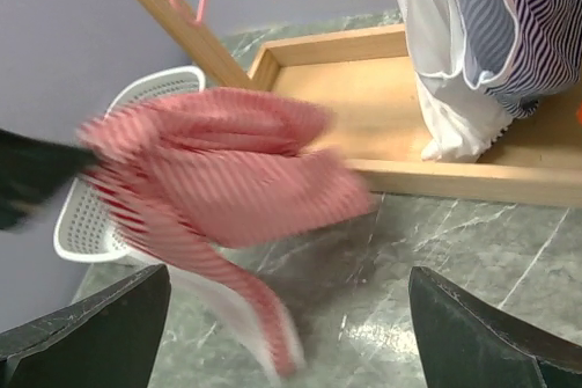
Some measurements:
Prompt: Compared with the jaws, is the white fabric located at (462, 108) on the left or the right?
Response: right

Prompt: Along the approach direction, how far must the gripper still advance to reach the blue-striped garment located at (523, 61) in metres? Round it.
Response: 0.20

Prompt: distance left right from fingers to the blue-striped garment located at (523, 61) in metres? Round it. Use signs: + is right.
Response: +0.15

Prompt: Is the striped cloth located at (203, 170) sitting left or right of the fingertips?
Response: left

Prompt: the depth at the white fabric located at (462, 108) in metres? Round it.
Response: 0.38

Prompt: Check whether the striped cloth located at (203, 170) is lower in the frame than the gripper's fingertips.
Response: no

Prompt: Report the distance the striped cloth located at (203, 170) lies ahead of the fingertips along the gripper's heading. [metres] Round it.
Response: 0.22

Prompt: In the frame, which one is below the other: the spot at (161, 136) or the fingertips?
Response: the fingertips

